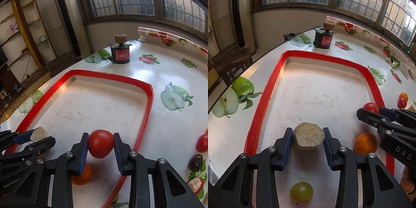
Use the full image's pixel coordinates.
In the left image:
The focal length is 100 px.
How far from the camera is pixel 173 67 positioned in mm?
246

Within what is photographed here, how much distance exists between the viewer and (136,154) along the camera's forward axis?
7.3 centimetres

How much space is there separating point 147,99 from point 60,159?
16.9cm

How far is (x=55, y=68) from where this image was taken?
1.045 metres

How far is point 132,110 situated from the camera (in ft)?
0.557

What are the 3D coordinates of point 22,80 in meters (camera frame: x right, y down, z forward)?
(-1.578, -0.496, 1.395)

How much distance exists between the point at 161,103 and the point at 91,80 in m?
0.166

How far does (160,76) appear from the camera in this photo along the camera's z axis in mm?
223

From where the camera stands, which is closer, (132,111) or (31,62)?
(132,111)

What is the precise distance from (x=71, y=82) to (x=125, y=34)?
1.408m

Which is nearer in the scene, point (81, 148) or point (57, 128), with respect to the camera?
point (81, 148)

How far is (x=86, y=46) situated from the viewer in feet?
5.484

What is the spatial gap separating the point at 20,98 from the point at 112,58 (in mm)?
1623

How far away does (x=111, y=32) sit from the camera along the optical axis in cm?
129.9

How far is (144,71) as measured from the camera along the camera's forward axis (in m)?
0.244

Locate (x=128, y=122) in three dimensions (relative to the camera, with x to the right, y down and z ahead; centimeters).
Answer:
(3.9, 3.0, 15.6)

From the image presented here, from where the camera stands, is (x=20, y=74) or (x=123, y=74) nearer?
(x=123, y=74)
